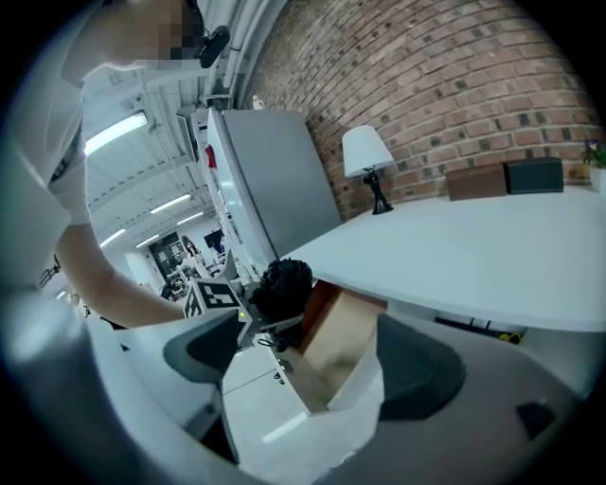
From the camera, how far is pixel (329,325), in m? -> Roughly 0.455m from the viewpoint.
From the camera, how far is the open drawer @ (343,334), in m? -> Roughly 0.398m from the viewpoint.
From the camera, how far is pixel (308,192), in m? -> Roughly 0.773m from the viewpoint.
